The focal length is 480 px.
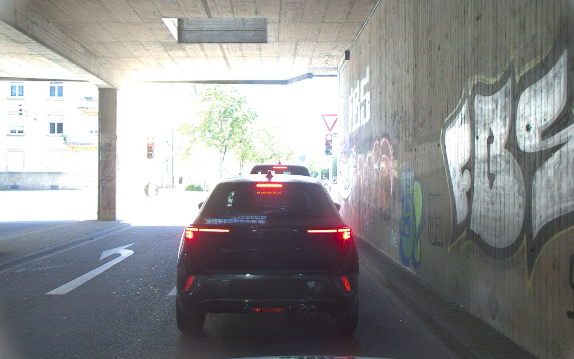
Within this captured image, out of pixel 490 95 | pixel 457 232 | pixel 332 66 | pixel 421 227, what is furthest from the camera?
pixel 332 66

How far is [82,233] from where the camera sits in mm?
11926

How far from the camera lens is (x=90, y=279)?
7.09 meters

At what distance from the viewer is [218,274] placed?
426 cm

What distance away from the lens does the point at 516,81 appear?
443cm

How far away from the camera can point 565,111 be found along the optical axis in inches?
144

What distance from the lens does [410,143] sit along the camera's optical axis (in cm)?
774

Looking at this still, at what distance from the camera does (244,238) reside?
4.29 metres

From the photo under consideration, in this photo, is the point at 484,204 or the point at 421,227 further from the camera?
the point at 421,227

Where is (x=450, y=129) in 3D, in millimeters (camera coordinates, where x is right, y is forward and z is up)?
(1971, 5991, 562)

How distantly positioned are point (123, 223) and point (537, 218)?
12720 millimetres

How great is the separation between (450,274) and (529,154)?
7.37 feet

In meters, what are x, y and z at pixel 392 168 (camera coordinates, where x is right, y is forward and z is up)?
(1.86, 8.88, 0.15)

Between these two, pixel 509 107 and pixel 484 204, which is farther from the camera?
pixel 484 204

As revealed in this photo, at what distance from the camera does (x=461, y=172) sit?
18.6 feet

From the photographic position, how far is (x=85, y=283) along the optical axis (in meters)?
6.87

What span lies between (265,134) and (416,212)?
198ft

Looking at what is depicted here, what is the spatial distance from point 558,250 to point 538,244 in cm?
25

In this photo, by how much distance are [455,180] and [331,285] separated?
2364 mm

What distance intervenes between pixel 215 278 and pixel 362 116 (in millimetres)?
8138

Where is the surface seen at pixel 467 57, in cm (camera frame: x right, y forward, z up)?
(201, 551, 129)

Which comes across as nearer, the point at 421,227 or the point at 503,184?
the point at 503,184

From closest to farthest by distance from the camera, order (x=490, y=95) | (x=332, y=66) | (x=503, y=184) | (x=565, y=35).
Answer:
(x=565, y=35) → (x=503, y=184) → (x=490, y=95) → (x=332, y=66)
